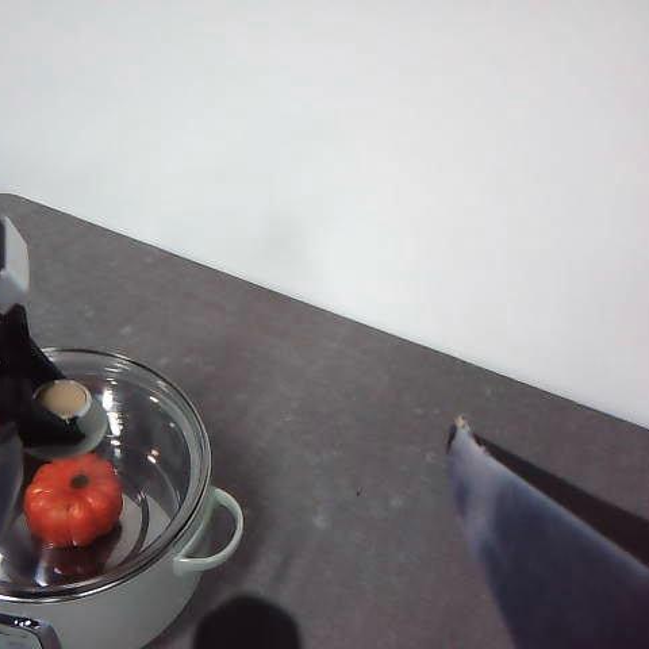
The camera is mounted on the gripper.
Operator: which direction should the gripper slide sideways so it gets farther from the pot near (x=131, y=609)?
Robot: right
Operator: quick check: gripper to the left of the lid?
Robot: no
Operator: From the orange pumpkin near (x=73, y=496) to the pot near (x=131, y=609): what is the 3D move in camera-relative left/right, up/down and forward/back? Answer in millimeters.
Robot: right: 58 mm, then down: 64 mm, then back: 59 mm
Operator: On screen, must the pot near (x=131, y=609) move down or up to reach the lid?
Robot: up
